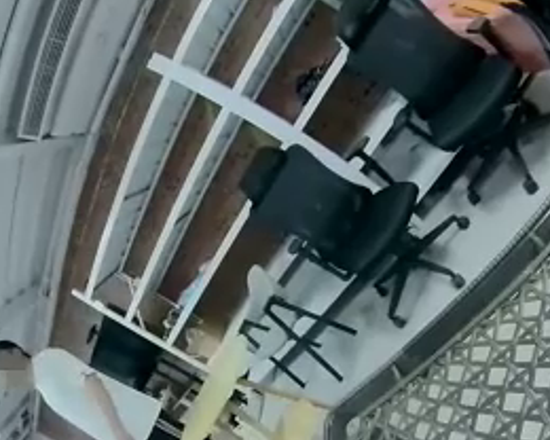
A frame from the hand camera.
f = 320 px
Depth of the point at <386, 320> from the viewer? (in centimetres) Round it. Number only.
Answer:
161
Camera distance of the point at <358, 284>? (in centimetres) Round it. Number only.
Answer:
212
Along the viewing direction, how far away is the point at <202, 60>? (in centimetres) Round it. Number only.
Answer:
213
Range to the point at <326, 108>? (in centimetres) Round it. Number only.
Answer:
232
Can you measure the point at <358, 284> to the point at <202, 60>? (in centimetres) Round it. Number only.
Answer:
182
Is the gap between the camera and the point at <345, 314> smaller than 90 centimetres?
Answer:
no
